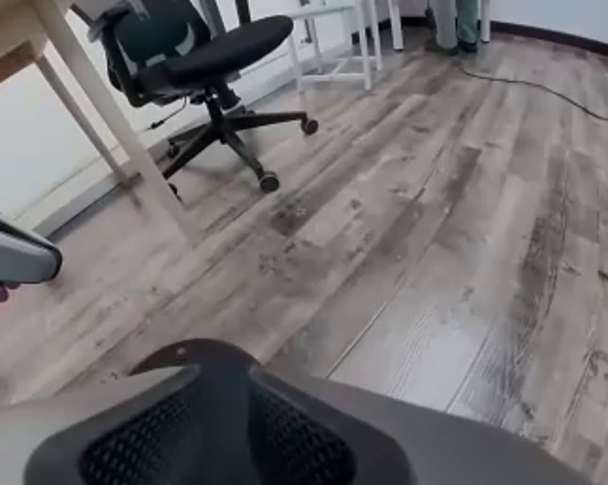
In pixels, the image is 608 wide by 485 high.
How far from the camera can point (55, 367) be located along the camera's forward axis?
0.516 metres

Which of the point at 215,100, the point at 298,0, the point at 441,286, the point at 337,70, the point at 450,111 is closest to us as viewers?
the point at 441,286

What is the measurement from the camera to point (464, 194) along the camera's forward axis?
0.776m

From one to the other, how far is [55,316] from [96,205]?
0.598m

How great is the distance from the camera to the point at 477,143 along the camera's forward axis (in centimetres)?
93.4

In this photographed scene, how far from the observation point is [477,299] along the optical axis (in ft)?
1.861

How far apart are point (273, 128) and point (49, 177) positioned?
3.897 feet

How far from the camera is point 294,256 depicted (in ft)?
2.310

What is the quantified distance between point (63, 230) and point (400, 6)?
330.3 centimetres

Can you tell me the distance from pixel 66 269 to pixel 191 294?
551 millimetres

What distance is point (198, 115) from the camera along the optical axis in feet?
4.392

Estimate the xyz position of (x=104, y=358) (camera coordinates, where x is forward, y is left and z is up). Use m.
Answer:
(0.539, 0.457, -0.287)

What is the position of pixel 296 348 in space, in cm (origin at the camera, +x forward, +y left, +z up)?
(54.3, 0.9, -20.6)

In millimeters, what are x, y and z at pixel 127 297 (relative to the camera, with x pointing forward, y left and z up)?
(662, 469, -157)

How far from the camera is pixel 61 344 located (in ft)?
1.845

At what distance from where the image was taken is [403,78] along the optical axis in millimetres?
1442

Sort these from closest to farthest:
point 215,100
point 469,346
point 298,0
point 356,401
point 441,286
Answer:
point 356,401, point 469,346, point 441,286, point 215,100, point 298,0

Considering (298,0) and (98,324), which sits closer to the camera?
(98,324)

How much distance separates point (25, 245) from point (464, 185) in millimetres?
944

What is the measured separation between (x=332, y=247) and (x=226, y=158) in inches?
25.45

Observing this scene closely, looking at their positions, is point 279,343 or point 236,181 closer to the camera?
point 279,343

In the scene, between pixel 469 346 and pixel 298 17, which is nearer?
pixel 469 346

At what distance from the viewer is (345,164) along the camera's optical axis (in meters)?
0.947
